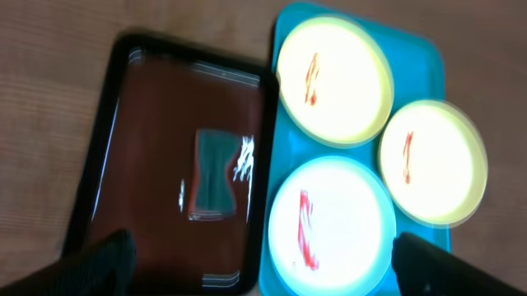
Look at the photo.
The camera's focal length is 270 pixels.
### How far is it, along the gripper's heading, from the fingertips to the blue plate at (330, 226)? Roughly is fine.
I'd say 21 cm.

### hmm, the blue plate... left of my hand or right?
Right!

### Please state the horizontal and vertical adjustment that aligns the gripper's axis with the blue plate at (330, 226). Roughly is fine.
Move 9 cm to the right and 18 cm down.

